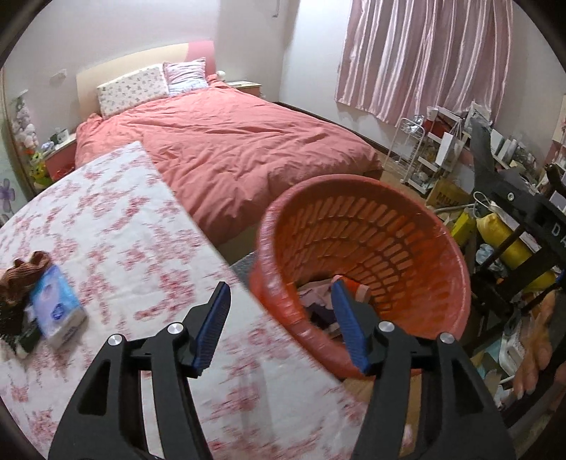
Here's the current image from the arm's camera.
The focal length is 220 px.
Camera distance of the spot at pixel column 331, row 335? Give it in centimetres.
About 34.4 centimetres
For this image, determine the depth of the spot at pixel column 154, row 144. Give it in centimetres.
About 87.7 centimetres
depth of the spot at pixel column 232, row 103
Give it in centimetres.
About 135.9 centimetres
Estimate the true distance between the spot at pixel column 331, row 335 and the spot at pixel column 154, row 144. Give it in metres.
About 1.077 metres
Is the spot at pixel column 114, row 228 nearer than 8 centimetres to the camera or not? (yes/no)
No
